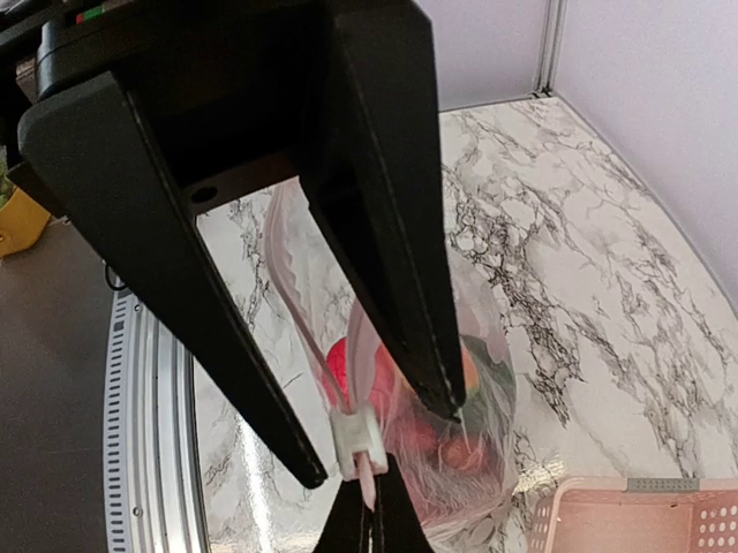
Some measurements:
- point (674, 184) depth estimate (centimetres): 48
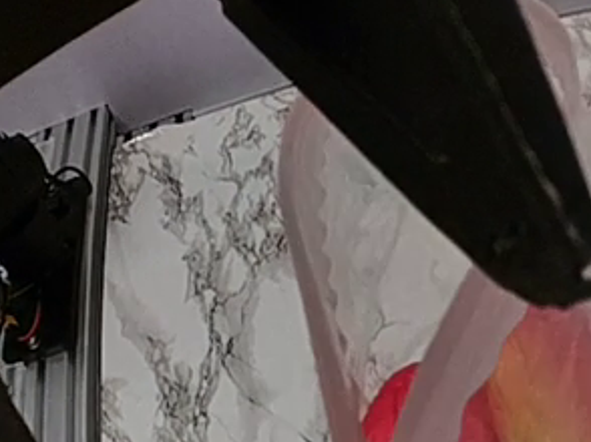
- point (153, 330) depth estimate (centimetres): 52
